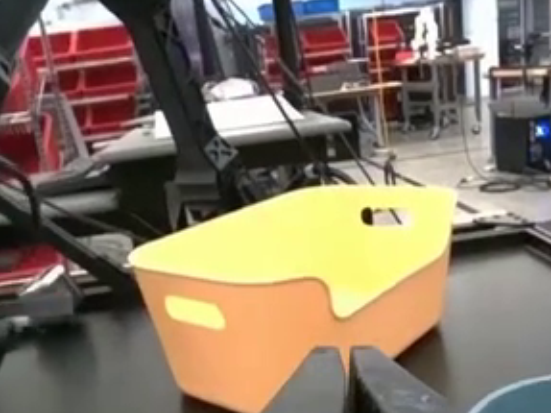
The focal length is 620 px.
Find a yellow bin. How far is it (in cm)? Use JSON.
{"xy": [283, 281], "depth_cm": 40.6}
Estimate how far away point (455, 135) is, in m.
4.843
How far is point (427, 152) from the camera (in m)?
4.706
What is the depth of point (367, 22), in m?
4.561
